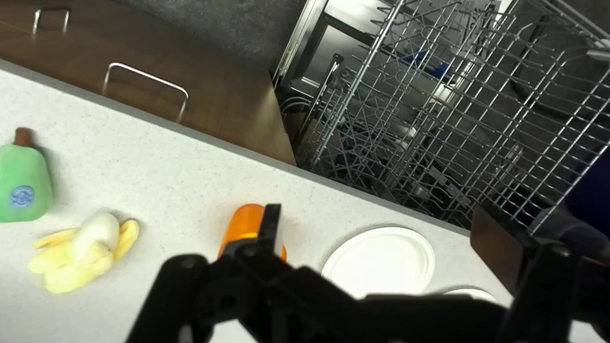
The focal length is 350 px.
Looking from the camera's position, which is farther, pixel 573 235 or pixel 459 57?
pixel 573 235

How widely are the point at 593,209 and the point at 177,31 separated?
5.069 ft

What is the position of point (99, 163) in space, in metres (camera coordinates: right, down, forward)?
(-0.239, -0.009, 0.411)

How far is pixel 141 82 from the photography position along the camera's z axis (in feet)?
1.758

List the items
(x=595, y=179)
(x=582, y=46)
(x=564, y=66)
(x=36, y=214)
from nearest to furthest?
(x=36, y=214)
(x=582, y=46)
(x=564, y=66)
(x=595, y=179)

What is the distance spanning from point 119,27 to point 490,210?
0.859m

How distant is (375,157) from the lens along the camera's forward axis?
81.3cm

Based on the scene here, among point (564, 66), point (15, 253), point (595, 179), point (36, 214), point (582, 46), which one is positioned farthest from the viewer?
point (595, 179)

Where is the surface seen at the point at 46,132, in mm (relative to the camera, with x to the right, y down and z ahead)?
(-283, -43, 387)

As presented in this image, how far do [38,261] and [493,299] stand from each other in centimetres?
67.1

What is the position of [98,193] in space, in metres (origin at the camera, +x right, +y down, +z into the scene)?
(-0.249, 0.027, 0.427)

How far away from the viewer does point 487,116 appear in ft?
2.746

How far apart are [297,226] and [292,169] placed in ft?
0.273

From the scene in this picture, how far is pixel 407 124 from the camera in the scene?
798mm

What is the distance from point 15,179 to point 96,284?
0.647 ft

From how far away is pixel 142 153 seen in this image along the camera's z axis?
41.3 centimetres

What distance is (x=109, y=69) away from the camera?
0.477m

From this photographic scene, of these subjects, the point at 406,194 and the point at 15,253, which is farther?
the point at 406,194

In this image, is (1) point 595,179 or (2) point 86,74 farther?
(1) point 595,179

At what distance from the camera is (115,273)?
48.6 centimetres

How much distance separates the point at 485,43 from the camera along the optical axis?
0.830 metres

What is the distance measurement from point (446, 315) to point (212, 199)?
396 mm

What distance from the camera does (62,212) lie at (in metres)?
0.432
